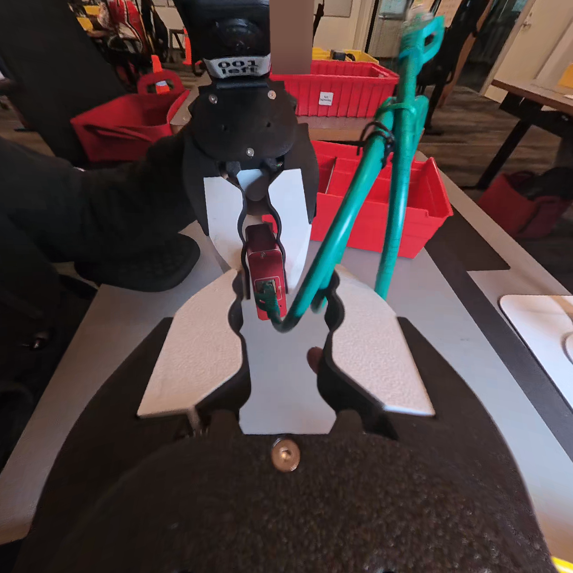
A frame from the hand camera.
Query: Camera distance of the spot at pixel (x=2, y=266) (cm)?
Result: It's about 26.6cm away.
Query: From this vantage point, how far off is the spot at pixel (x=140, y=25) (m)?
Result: About 3.146m.
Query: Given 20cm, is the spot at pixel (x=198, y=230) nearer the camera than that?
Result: no
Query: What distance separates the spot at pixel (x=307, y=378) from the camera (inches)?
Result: Looks like 11.5in.
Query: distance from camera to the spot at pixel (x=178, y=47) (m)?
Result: Around 4.219m.
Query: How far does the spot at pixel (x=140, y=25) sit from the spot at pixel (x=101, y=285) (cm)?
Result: Estimated: 468.9cm.
